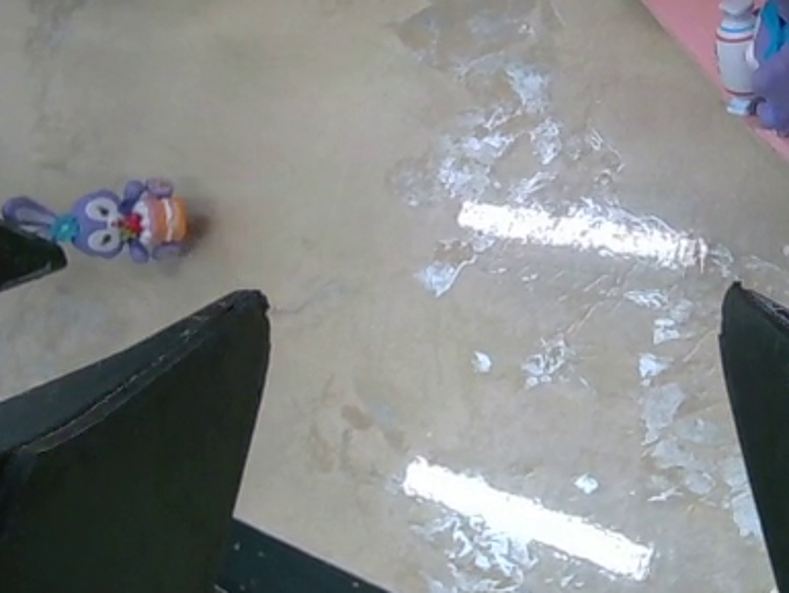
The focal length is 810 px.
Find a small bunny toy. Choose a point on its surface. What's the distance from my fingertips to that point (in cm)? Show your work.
Where the fingertips would meet: pixel (490, 306), depth ~ 14.9 cm
Small bunny toy: pixel (142, 222), depth ~ 44.3 cm
Forward = object depth - fingertip depth = 44.3 - 14.9 = 29.4 cm
Right of the fingertips ~ -19.5 cm
Down from the fingertips ~ -1.1 cm
Straight-line distance = sqrt(forward**2 + right**2 + down**2) = sqrt(29.4**2 + (-19.5)**2 + (-1.1)**2) = 35.3 cm
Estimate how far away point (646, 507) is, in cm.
31.0
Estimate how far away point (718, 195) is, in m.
0.327
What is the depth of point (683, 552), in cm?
30.0
